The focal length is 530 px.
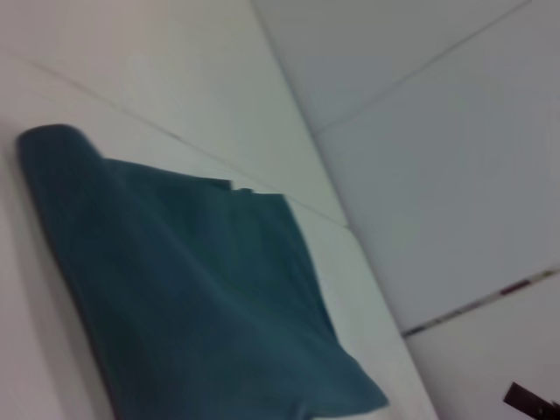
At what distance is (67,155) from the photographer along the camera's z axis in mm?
311

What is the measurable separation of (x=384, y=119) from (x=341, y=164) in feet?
0.344

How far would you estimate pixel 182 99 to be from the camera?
0.553m

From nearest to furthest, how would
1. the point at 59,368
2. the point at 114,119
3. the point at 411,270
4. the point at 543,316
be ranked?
the point at 59,368 < the point at 114,119 < the point at 543,316 < the point at 411,270

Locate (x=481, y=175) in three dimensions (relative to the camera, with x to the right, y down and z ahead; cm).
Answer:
(31.5, -5.8, 81.5)

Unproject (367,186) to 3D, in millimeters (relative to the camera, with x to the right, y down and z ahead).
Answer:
(158, -45, 900)

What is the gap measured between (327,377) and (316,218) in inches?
11.89

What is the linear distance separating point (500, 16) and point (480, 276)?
41.1 centimetres

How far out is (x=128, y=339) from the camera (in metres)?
0.283

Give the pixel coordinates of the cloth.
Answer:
(193, 290)

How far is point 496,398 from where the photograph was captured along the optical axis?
29.54 inches

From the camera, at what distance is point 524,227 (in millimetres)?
774

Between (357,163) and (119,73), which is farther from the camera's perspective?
(357,163)

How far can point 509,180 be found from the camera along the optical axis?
31.27 inches

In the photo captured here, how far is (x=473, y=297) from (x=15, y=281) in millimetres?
679

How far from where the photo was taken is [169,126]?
49.5cm

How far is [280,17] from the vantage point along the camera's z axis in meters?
1.054

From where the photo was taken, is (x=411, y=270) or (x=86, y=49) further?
(x=411, y=270)
